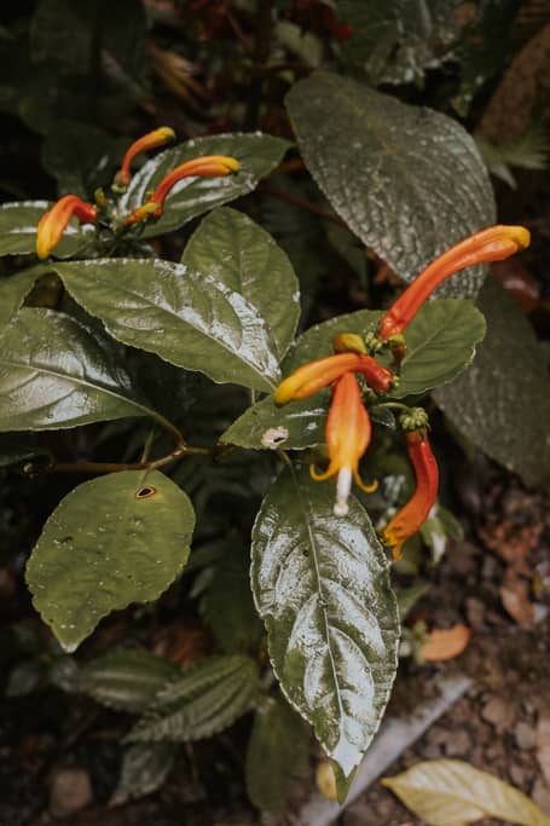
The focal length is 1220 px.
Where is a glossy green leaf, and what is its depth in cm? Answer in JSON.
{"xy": [326, 612], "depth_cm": 32.9}
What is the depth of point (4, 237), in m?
0.38
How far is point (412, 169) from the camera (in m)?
0.47
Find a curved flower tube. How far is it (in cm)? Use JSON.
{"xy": [450, 265], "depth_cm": 34.2}
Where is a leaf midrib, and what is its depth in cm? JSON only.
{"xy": [183, 321], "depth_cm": 35.0}
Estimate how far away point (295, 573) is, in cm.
33.3
